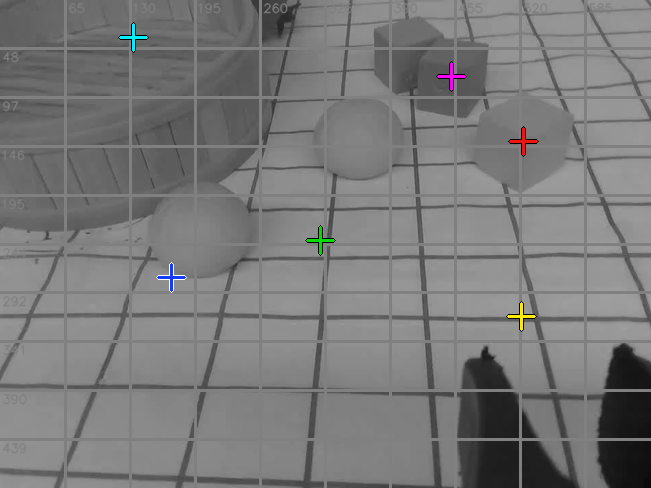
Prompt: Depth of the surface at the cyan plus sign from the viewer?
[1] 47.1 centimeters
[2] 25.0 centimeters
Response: 1

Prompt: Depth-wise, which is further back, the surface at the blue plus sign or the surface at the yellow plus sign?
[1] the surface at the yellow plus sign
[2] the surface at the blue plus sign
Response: 2

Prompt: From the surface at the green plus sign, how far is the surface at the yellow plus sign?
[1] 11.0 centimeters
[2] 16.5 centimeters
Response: 1

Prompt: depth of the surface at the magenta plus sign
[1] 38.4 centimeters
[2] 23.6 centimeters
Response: 1

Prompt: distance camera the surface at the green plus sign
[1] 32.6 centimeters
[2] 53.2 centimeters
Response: 1

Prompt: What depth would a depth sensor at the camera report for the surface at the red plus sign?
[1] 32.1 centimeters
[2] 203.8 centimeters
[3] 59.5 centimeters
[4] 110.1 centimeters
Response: 1

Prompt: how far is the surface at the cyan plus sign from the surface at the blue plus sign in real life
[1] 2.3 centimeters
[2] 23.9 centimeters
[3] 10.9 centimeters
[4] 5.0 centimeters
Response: 2

